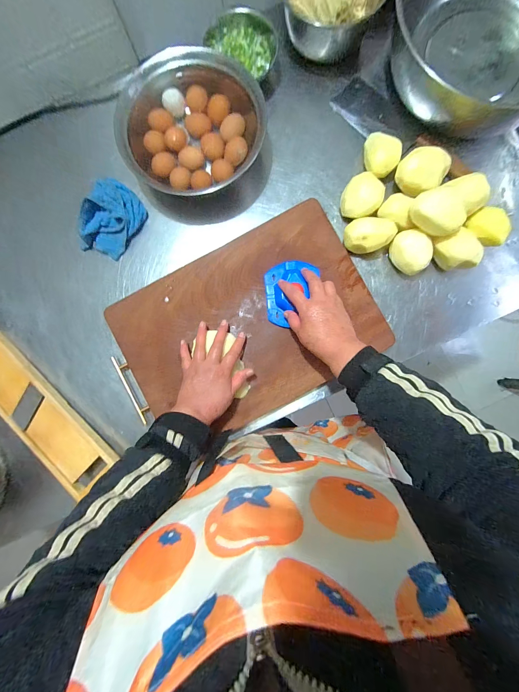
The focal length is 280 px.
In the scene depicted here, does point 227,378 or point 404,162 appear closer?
point 227,378

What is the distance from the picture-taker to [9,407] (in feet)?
1.825

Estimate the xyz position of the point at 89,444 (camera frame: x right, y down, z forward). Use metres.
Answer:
(-0.328, 0.190, 0.536)

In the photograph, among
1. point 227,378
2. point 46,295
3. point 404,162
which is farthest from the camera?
point 46,295

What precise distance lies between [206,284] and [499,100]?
2.261 feet

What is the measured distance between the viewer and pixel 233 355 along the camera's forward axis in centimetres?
49.7

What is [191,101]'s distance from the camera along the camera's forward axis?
0.551m

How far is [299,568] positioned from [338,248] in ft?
1.665

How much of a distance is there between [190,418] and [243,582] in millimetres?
281

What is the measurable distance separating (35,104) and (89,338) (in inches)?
19.59

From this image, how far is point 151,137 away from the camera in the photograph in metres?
0.538

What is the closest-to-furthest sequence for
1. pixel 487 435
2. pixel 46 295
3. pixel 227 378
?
pixel 487 435 < pixel 227 378 < pixel 46 295

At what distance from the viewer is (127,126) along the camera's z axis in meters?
0.506

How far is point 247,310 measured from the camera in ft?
1.779

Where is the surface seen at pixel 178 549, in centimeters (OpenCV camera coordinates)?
(-6.1, 15.4, 21.0)

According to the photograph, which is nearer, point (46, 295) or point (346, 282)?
point (346, 282)

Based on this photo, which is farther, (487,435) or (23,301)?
(23,301)

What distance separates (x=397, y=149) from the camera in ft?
1.720

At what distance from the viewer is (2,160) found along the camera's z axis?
59.6cm

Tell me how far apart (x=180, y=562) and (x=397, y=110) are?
0.811m

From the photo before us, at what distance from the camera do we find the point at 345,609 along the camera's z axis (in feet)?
0.502

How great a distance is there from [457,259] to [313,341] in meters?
0.322

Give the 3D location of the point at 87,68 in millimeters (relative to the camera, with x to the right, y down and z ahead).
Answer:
(-348, -563, 563)
